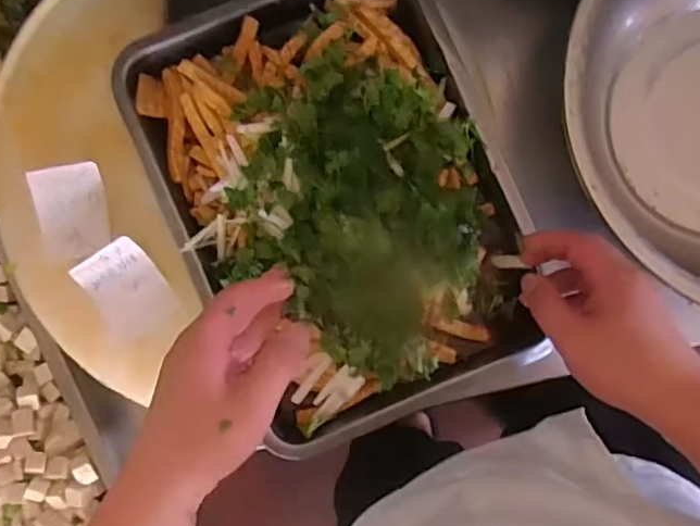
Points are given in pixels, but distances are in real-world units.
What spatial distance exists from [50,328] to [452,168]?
0.403 metres

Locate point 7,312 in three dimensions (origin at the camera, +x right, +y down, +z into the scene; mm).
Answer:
(-344, 50, 617)

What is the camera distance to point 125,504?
0.342 m

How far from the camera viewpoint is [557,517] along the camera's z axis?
392 mm

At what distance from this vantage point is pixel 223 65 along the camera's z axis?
54.1 cm

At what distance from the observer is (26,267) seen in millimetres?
583

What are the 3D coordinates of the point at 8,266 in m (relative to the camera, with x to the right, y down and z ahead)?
(-0.333, 0.004, 0.599)

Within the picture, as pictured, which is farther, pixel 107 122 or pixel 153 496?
pixel 107 122

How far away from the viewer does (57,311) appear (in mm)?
578

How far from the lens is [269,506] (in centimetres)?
155.2

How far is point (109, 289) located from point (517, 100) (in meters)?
0.466

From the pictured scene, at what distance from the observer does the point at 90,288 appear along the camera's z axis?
0.574 metres

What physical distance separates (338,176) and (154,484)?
250mm

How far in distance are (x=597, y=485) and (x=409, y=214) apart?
238 mm

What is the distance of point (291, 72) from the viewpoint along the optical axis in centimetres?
52.0

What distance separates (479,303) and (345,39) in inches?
10.46

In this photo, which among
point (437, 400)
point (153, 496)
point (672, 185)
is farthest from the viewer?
point (672, 185)

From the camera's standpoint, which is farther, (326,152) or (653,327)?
(326,152)

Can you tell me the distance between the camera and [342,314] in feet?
1.663

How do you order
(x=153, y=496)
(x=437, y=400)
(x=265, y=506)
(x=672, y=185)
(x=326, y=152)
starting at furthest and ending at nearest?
(x=265, y=506), (x=672, y=185), (x=437, y=400), (x=326, y=152), (x=153, y=496)

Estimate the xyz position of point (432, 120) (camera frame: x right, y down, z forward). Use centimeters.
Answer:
(6.9, -12.1, 51.9)

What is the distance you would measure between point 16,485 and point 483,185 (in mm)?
540
